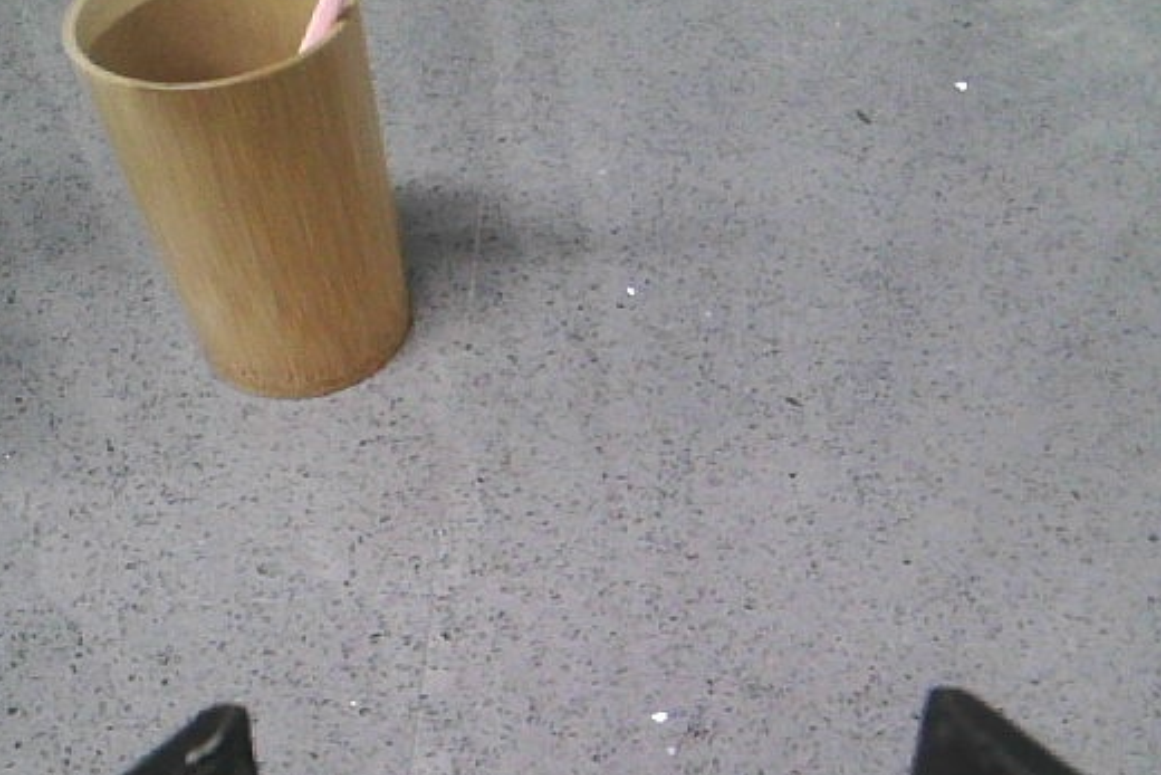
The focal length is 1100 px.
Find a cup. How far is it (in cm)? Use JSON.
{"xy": [246, 141], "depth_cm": 30.8}
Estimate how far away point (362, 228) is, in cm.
35.3
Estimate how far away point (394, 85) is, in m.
0.516
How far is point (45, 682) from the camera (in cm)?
33.3
